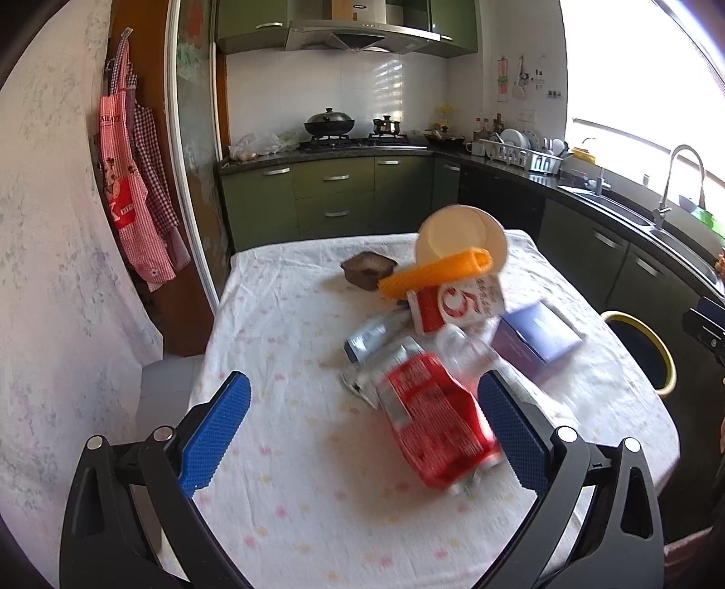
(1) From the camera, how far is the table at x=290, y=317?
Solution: 36.1 cm.
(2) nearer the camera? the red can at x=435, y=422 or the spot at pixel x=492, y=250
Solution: The red can at x=435, y=422.
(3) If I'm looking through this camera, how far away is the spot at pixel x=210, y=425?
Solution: 7.5 cm.
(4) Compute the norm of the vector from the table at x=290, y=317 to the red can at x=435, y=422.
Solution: 23.9 cm.
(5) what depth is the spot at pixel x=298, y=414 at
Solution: 24.3 cm.
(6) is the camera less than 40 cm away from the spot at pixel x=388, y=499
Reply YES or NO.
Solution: YES.
